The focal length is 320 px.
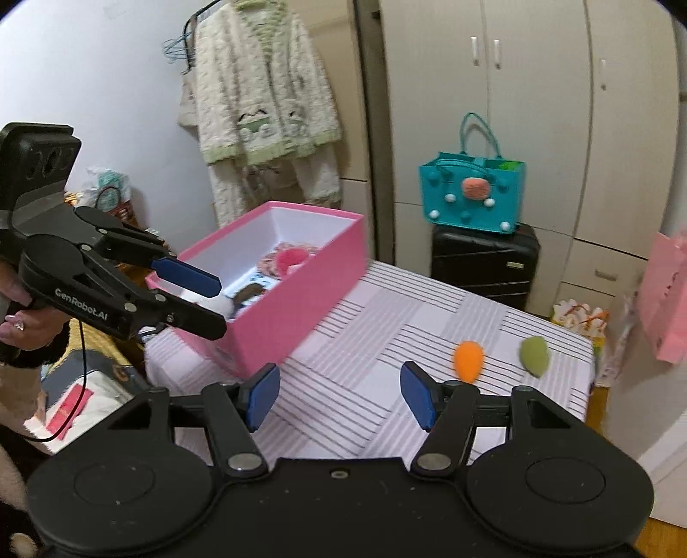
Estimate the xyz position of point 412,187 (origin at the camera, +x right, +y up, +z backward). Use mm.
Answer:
(265, 393, -1091)

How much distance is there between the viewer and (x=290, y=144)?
104.5 cm

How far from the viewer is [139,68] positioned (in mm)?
939

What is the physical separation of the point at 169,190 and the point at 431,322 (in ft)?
4.721

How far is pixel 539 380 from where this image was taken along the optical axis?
32.3 cm

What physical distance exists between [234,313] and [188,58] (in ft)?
4.586

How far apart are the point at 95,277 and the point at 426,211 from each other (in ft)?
3.065

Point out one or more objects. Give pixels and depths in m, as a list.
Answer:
- orange sponge (469, 360): 0.333 m
- black suitcase (485, 262): 0.876 m
- striped table (369, 386): 0.355 m
- teal bag (472, 193): 0.795 m
- knitted cardigan (262, 98): 0.895 m
- green sponge (534, 350): 0.328 m

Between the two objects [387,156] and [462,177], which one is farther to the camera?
[387,156]

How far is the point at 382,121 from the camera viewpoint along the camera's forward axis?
105.3 cm

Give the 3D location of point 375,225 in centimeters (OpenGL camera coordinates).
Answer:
(16.0, 30.5, -135.5)

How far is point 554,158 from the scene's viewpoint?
0.766m

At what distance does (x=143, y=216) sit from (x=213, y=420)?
1.559 meters

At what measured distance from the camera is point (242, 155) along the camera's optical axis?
3.184ft

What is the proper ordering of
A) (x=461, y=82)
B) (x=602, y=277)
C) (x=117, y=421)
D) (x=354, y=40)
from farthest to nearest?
(x=354, y=40), (x=602, y=277), (x=461, y=82), (x=117, y=421)

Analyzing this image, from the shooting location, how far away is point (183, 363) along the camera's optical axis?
1.313ft

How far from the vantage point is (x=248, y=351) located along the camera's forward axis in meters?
0.341

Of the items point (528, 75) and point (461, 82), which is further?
point (461, 82)
